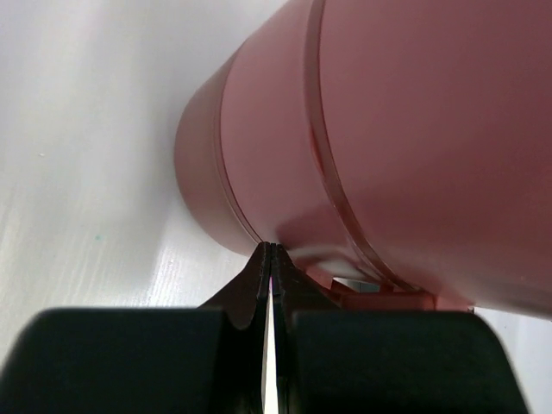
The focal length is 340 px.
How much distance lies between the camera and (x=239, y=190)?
0.493 feet

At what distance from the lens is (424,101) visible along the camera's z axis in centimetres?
7.2

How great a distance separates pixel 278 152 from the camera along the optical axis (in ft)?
0.385

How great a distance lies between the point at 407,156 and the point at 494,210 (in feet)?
0.071

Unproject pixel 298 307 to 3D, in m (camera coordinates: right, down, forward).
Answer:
(0.005, 0.023, 0.080)

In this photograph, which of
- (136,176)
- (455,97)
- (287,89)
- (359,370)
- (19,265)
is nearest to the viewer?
(359,370)

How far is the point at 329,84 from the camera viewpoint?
92mm

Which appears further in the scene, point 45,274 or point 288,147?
point 45,274

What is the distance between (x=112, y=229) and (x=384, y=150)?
18.5 centimetres

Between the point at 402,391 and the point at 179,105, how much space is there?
0.786 ft

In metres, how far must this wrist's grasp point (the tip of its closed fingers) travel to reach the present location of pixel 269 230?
0.011

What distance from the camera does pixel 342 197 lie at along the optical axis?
9.9 cm

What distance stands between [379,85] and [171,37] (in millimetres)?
206

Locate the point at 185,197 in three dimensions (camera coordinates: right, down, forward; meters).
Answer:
(-0.062, -0.008, 0.230)

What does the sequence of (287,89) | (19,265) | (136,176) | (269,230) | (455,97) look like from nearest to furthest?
1. (455,97)
2. (287,89)
3. (269,230)
4. (19,265)
5. (136,176)

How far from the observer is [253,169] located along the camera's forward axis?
0.135m

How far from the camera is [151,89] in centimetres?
22.6

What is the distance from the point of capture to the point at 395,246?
0.096 metres

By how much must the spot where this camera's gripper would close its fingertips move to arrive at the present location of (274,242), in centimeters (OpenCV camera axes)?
(0.1, -0.5, 0.2)

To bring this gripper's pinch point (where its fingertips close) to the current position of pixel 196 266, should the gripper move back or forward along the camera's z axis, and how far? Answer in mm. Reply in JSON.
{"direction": "forward", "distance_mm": 91}

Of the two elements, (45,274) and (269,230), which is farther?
(45,274)

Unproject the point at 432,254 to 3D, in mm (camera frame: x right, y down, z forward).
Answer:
(41, 12, 88)

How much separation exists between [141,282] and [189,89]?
5.45 inches

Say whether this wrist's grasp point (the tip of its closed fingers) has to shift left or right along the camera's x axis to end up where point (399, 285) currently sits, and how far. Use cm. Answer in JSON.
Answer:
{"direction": "right", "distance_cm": 4.3}

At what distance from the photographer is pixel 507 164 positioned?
6.3 cm

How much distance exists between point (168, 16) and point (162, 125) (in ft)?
0.256

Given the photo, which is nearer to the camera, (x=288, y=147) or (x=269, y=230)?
(x=288, y=147)
